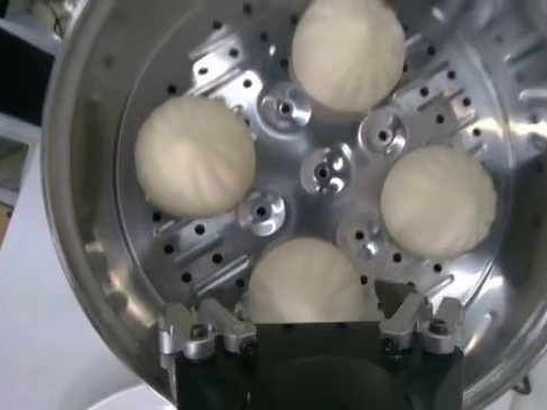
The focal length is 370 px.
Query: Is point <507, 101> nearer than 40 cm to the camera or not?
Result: Yep.
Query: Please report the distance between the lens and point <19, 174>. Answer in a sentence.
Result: Point <19, 174> lies at roughly 100 cm from the camera.
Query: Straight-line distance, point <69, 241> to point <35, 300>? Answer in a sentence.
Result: The segment joining point <69, 241> and point <35, 300> has a length of 28 cm.
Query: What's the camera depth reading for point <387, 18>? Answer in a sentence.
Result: From the lens, point <387, 18> is about 20 cm away.
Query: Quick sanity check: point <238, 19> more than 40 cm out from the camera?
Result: Nope.
